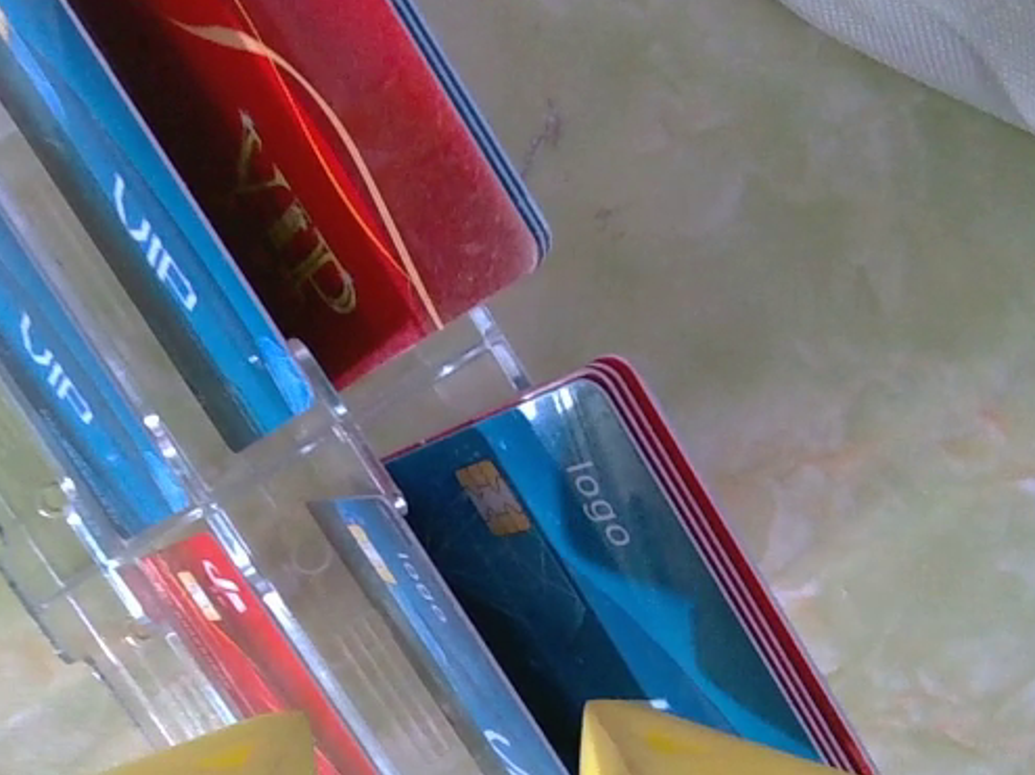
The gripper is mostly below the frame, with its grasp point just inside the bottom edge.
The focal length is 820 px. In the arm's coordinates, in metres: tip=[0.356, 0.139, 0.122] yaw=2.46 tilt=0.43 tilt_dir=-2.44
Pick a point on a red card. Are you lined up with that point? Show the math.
Red card: at (306, 157)
Spot straight below the gripper: (406, 572)
Offset right in the image ≈ -0.015 m
Offset up in the image ≈ 0.071 m
Image right, in the arm's axes = (cos(yaw), sin(yaw)) = (cos(2.46), sin(2.46)) = (-0.777, 0.630)
Image up, in the arm's axes = (-sin(yaw), cos(yaw)) = (-0.630, -0.777)
Move = offset right × image right + offset up × image up = -0.015 × (-0.777, 0.630) + 0.071 × (-0.630, -0.777) = (-0.033, -0.065) m
Target = tip + move = (0.356, 0.139) + (-0.033, -0.065) = (0.323, 0.074) m
Length of the move = √((-0.033)² + (-0.065)²) = 0.073 m
Lined up (within 0.02 m)? 0.073 ≥ 0.02, so no
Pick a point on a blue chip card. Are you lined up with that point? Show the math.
Blue chip card: at (647, 581)
Spot straight below the gripper: (406, 572)
Offset right in the image ≈ 0.025 m
Offset up in the image ≈ 0.017 m
Image right, in the arm's axes = (cos(yaw), sin(yaw)) = (cos(2.46), sin(2.46)) = (-0.777, 0.630)
Image up, in the arm's axes = (-sin(yaw), cos(yaw)) = (-0.630, -0.777)
Move = offset right × image right + offset up × image up = 0.025 × (-0.777, 0.630) + 0.017 × (-0.630, -0.777) = (-0.030, 0.003) m
Target = tip + move = (0.356, 0.139) + (-0.030, 0.003) = (0.326, 0.142) m
Length of the move = √((-0.030)² + 0.003²) = 0.030 m
Lined up (within 0.02 m)? 0.030 ≥ 0.02, so no
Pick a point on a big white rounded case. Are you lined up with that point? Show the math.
Big white rounded case: at (929, 7)
Spot straight below the gripper: (406, 572)
Offset right in the image ≈ 0.117 m
Offset up in the image ≈ 0.126 m
Image right, in the arm's axes = (cos(yaw), sin(yaw)) = (cos(2.46), sin(2.46)) = (-0.777, 0.630)
Image up, in the arm's axes = (-sin(yaw), cos(yaw)) = (-0.630, -0.777)
Move = offset right × image right + offset up × image up = 0.117 × (-0.777, 0.630) + 0.126 × (-0.630, -0.777) = (-0.170, -0.024) m
Target = tip + move = (0.356, 0.139) + (-0.170, -0.024) = (0.186, 0.115) m
Length of the move = √((-0.170)² + (-0.024)²) = 0.172 m
Lined up (within 0.02 m)? 0.172 ≥ 0.02, so no
